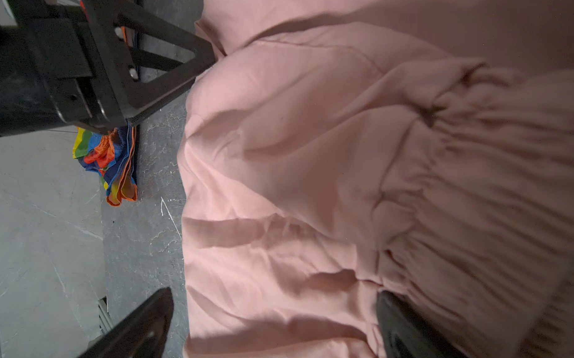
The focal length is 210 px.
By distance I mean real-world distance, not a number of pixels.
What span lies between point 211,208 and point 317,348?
111mm

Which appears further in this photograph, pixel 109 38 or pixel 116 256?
pixel 116 256

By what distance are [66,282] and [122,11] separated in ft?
2.329

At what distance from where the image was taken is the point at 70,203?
0.506m

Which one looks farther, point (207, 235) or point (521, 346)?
point (207, 235)

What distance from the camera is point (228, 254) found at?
147mm

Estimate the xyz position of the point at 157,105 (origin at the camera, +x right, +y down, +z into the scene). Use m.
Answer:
(-0.089, -0.047, 0.140)

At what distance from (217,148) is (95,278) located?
2.340 feet

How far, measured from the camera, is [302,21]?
0.123 metres

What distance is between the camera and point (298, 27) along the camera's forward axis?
12.5 centimetres

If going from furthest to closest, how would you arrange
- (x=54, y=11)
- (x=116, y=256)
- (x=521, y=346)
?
(x=116, y=256)
(x=54, y=11)
(x=521, y=346)

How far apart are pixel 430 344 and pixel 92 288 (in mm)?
809

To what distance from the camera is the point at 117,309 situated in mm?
458

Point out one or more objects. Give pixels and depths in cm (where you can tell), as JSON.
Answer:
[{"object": "pink shorts", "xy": [312, 155]}, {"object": "rainbow shorts", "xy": [118, 167], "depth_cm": 30.5}]

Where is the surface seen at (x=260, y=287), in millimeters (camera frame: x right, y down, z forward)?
(-18, 65, 133)

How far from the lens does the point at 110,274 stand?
47.1 centimetres

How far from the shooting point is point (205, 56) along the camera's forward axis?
0.509ft

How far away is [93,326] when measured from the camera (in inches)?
22.46
